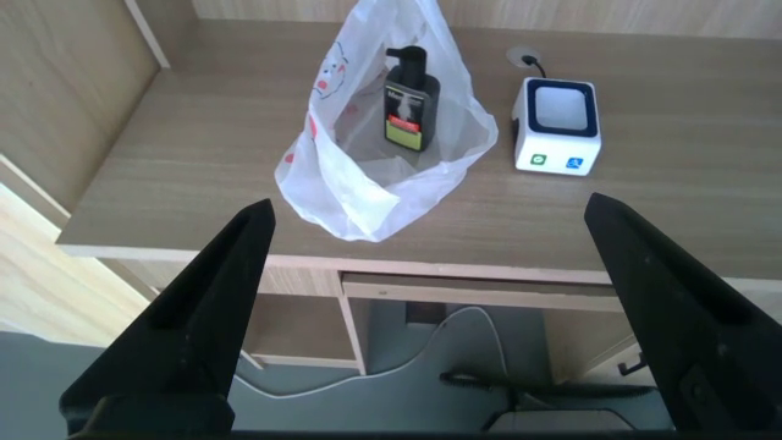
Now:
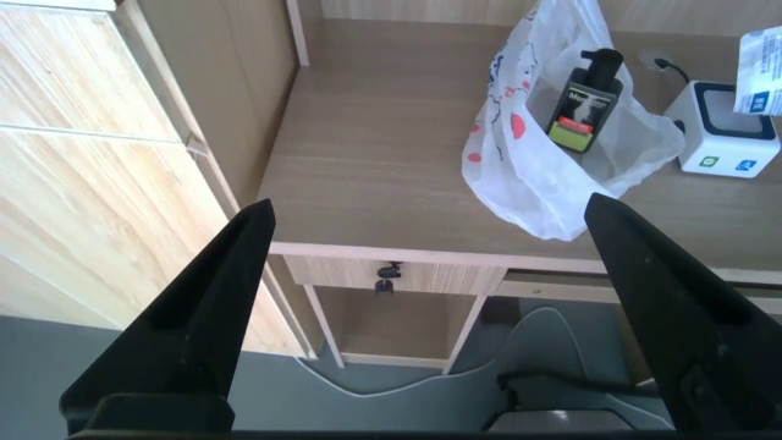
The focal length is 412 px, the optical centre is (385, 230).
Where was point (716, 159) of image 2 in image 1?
[544, 157]
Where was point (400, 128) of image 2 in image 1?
[243, 130]
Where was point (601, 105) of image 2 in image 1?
[417, 103]
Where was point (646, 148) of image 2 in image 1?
[474, 146]
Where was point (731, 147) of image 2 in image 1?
[555, 144]
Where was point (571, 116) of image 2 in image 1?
[397, 115]
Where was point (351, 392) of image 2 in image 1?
[267, 394]
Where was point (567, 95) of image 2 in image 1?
[387, 94]
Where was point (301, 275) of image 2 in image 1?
[145, 277]
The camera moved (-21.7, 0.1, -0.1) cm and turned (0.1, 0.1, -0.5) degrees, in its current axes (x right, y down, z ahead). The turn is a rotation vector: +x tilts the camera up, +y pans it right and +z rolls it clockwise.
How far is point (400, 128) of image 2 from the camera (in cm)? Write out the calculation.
In image 1: (243, 130)
Lens distortion: small
Without the rotation = (243, 130) rotated by (-0.1, -0.1, 0.5) degrees = (243, 129)
Parallax in x = 243 - 400 = -157 px
Pixels from centre = 243 - 385 = -142 px
Depth = (focal length * move right - pixels from centre * move ahead) / parallax = (412 * (-21.7) - (-142) * (-0.1)) / (-157) = (-8940.4 - 14.2) / (-157) = -8954.6 / (-157) = 57.0 cm
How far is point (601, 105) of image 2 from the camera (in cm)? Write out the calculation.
In image 1: (417, 103)
Lens distortion: small
Without the rotation = (417, 103) rotated by (-0.1, -0.1, 0.5) degrees = (417, 104)
Parallax in x = 417 - 601 = -184 px
Pixels from centre = 417 - 385 = 32 px
Depth = (focal length * move right - pixels from centre * move ahead) / parallax = (412 * (-21.7) - 32 * (-0.1)) / (-184) = (-8940.4 - (-3.2)) / (-184) = -8937.2 / (-184) = 48.6 cm
